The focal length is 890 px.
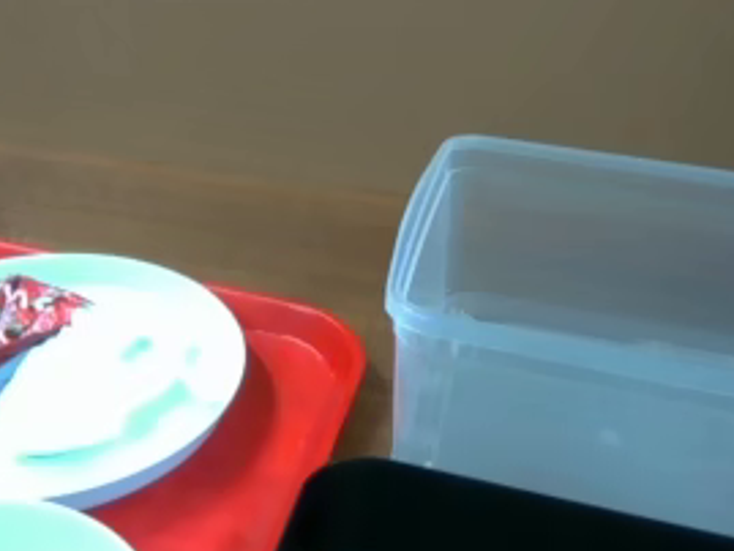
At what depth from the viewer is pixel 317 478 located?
1.014 ft

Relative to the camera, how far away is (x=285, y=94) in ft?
2.015

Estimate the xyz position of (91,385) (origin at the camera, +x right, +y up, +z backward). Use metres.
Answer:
(-0.125, -0.050, -0.399)

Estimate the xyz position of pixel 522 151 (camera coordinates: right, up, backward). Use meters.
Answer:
(0.075, 0.061, -0.431)

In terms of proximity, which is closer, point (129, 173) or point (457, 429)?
point (457, 429)

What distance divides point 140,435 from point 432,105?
32.6cm

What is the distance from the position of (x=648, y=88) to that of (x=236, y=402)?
345mm

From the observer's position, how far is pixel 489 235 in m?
0.455

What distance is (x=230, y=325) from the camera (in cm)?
42.1

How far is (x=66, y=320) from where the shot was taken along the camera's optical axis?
0.429 metres

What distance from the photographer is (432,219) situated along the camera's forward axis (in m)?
0.373

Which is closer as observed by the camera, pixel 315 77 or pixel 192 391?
pixel 192 391

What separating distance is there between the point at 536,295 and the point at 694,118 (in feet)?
0.655

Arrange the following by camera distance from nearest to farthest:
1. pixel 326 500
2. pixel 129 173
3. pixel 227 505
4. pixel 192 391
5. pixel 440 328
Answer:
pixel 440 328 < pixel 326 500 < pixel 227 505 < pixel 192 391 < pixel 129 173

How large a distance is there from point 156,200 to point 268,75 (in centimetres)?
11.7

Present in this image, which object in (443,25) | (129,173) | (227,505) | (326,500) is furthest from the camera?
(129,173)

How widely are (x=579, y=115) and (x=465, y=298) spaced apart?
0.618 feet

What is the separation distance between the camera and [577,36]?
0.566 m

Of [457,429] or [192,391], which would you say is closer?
[457,429]

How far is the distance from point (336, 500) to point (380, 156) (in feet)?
1.142

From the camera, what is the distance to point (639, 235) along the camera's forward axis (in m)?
0.441

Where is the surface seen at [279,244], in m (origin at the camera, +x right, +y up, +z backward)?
(-0.055, 0.020, -0.549)

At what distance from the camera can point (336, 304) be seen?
49.3 centimetres
